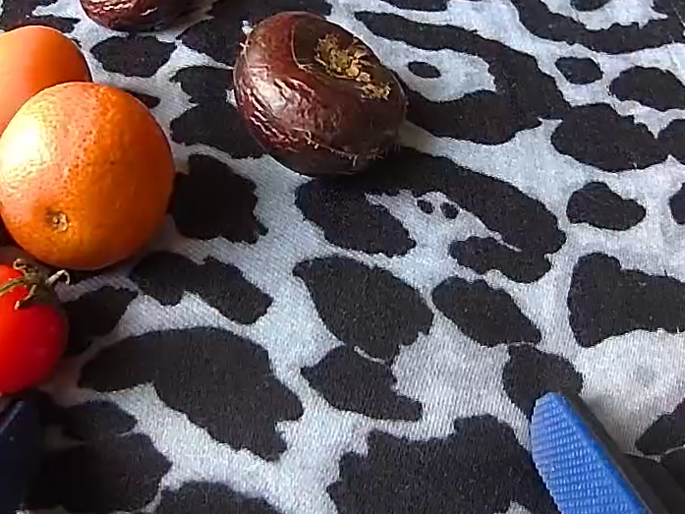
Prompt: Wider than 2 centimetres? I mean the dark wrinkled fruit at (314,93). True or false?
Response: True

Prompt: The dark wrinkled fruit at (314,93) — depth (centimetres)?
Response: 12.7 centimetres

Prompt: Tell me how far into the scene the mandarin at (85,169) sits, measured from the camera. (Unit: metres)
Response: 0.110 metres

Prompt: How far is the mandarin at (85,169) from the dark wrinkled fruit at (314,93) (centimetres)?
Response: 5.1 centimetres

